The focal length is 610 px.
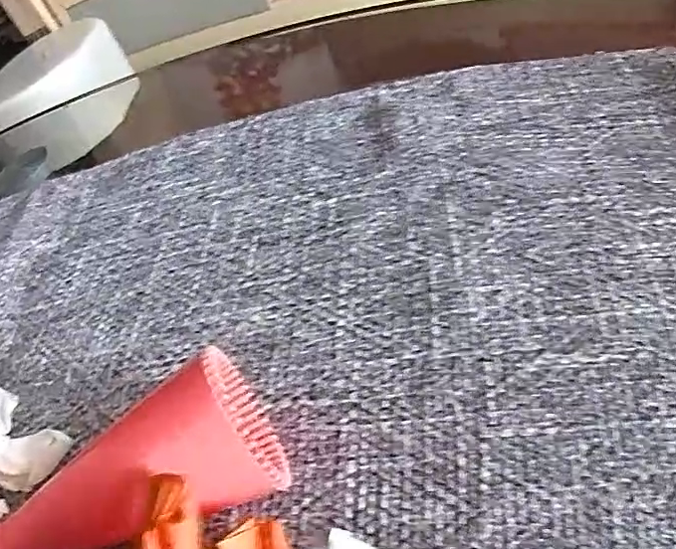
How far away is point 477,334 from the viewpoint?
16.0 centimetres

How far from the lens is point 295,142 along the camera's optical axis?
0.812ft

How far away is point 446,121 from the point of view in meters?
0.233

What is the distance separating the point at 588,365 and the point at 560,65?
0.156m

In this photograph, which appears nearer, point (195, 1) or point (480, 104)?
point (480, 104)

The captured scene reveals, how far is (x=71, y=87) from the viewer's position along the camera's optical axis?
3.453 ft

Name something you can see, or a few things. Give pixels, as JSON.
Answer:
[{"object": "pink corrugated sheet", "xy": [157, 463]}]

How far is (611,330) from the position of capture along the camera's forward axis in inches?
5.92

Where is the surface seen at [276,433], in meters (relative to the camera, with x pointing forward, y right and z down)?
(0.154, -0.016, 0.041)

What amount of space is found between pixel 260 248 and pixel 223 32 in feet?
4.284

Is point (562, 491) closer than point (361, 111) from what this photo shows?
Yes

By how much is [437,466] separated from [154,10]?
4.693ft

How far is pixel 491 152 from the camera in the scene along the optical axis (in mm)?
211

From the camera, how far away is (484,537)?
0.122m

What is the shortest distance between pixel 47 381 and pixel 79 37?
1.150m

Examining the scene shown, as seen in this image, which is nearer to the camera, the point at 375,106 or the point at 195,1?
the point at 375,106

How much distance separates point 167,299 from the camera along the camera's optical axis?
203 millimetres

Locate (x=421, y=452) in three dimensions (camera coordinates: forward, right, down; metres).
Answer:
(0.141, 0.020, 0.042)
